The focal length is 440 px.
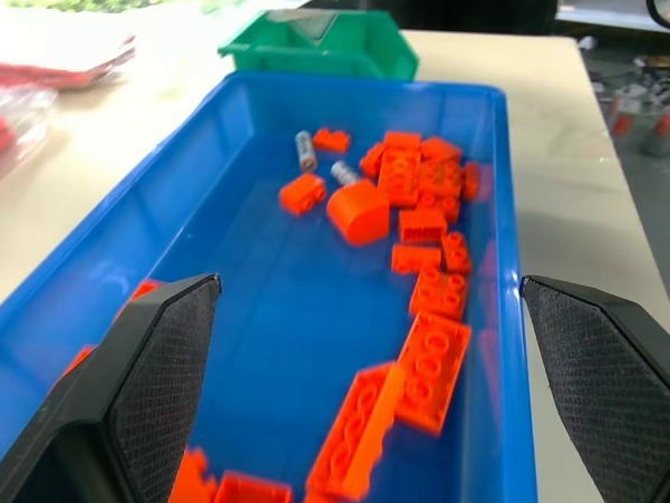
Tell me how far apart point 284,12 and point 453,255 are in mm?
337

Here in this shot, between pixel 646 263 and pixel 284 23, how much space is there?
15.46 inches

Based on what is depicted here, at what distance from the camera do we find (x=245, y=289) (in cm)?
27.1

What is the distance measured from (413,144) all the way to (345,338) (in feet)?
0.611

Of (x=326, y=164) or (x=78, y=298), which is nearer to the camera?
(x=78, y=298)

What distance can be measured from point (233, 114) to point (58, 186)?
0.163 metres

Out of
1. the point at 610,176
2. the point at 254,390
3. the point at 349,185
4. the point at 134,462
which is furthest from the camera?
the point at 610,176

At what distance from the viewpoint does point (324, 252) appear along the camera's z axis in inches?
11.44

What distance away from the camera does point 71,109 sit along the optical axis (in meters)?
0.484

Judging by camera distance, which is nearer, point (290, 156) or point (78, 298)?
point (78, 298)

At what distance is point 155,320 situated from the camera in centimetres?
7.0

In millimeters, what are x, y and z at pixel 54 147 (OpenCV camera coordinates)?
(-274, -101, 426)

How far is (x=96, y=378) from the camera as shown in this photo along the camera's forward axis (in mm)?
59

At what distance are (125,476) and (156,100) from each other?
505 millimetres

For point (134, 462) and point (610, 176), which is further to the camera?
point (610, 176)

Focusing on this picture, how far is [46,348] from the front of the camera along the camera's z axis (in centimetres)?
21.1

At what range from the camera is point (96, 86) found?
51.7 cm

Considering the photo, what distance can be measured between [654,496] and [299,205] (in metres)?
0.272

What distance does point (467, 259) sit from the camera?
26.5 cm

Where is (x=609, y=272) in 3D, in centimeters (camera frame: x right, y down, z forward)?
(17.5, 1.4, 28.1)

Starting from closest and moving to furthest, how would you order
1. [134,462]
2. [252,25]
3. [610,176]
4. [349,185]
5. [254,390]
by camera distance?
[134,462], [254,390], [349,185], [610,176], [252,25]

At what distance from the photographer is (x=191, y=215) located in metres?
0.318

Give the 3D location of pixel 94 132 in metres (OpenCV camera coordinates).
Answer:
(-0.244, -0.121, 0.444)
